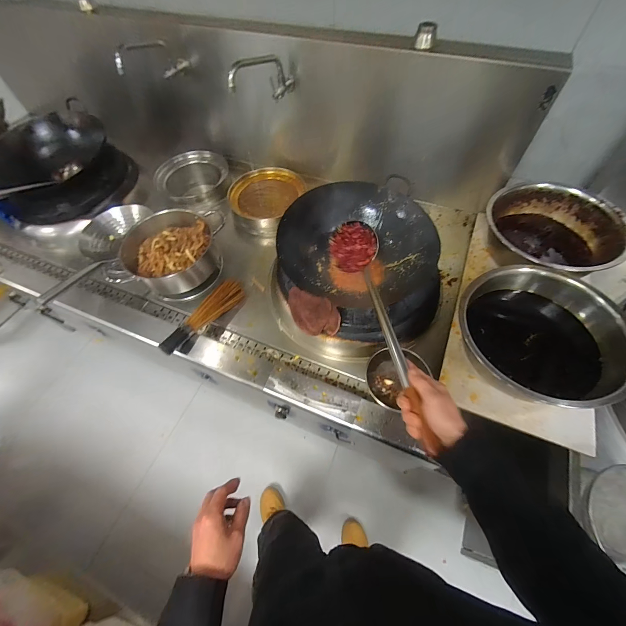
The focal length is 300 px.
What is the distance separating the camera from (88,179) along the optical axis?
3.686ft

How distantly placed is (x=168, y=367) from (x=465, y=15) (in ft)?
6.802

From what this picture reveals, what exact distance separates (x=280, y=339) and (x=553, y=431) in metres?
0.736

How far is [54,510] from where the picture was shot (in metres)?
1.371

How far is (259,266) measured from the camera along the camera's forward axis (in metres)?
1.078

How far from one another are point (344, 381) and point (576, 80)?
1358 millimetres

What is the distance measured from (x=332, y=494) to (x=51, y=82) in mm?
2444

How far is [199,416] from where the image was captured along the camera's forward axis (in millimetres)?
1541

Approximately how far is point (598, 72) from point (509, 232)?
57.7 centimetres

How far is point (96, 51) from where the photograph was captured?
56.35 inches

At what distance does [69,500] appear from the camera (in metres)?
1.405

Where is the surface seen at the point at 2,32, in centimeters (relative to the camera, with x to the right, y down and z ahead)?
(-141.9, -128.2, 135.7)

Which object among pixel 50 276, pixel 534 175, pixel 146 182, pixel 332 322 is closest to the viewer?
pixel 332 322

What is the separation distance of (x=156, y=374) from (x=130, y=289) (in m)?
0.753

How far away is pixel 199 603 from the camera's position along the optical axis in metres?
0.353

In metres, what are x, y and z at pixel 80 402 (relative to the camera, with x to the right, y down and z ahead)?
(-1.283, 0.497, 1.642)

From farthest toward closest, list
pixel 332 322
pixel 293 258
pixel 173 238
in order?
pixel 173 238, pixel 293 258, pixel 332 322

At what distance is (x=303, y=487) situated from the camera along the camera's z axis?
137.8 cm

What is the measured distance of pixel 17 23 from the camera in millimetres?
1338

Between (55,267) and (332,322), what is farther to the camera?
(55,267)

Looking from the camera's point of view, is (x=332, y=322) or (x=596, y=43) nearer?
(x=332, y=322)

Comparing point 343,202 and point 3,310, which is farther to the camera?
point 3,310

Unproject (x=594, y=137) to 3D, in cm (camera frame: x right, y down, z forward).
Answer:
(104.0, -64.6, 109.7)
